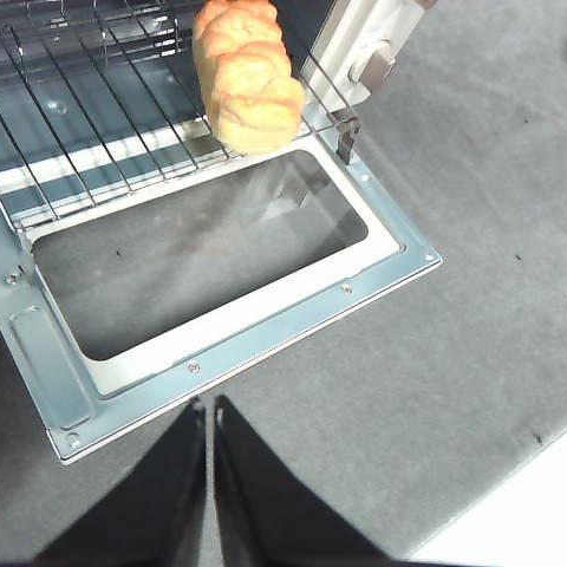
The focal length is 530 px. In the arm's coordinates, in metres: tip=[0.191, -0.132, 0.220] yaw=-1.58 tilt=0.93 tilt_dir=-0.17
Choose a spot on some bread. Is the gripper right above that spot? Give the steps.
Bread: at (253, 99)
Spot straight below the gripper: (137, 519)
Offset right in the image ≈ 0.038 m
Offset up in the image ≈ 0.197 m
Image right, in the arm's axes = (cos(yaw), sin(yaw)) = (cos(-1.58), sin(-1.58)) = (-0.009, -1.000)
Image up, in the arm's axes = (-sin(yaw), cos(yaw)) = (1.000, -0.009)
Move = offset right · image right + offset up · image up = 0.038 · (-0.009, -1.000) + 0.197 · (1.000, -0.009) = (0.197, -0.040) m
Goal = tip + move = (0.191, -0.132) + (0.197, -0.040) = (0.388, -0.172) m
Distance to move = √(0.197² + (-0.040)²) = 0.201 m
Lined up (within 0.02 m)? 0.201 ≥ 0.02, so no
